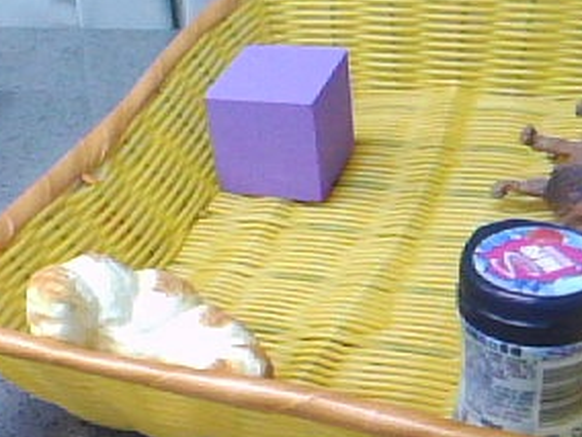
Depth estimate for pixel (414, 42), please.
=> Around 640 mm
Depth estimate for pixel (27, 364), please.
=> Around 349 mm
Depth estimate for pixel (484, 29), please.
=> Around 629 mm
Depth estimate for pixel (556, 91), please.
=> Around 633 mm
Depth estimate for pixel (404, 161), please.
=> Around 578 mm
